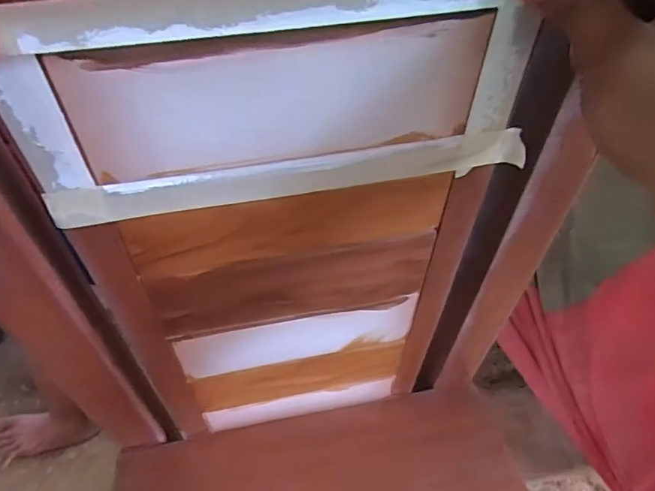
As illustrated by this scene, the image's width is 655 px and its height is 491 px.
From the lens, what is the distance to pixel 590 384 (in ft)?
2.804

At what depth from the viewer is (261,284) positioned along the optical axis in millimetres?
345

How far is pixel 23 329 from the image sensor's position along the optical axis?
328 millimetres

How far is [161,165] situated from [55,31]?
0.256ft

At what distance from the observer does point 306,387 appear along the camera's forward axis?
48.7 cm

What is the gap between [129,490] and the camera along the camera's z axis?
47.8 cm

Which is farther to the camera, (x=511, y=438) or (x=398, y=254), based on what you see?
(x=511, y=438)

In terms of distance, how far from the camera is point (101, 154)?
0.230m

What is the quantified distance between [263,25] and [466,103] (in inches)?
4.70

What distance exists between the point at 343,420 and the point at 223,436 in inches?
5.54

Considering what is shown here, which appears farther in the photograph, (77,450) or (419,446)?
(77,450)

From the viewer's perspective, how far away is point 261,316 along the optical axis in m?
0.372

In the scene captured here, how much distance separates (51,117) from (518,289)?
0.371 meters

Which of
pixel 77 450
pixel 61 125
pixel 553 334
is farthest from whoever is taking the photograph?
pixel 77 450

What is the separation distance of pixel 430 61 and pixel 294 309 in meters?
0.212

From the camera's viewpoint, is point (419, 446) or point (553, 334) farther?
point (553, 334)

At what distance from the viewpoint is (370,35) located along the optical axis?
21.7 centimetres

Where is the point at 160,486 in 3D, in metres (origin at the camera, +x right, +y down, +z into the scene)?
(-0.177, 0.254, 0.494)

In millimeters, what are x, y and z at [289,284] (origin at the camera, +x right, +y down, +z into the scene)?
(-29, 29, 351)

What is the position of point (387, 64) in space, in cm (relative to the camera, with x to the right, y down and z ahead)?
(2.9, -8.7, 22.9)

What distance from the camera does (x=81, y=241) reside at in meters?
0.268

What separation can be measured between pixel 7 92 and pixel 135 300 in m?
0.159

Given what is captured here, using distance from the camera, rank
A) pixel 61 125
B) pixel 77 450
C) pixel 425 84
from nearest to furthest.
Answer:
pixel 61 125, pixel 425 84, pixel 77 450
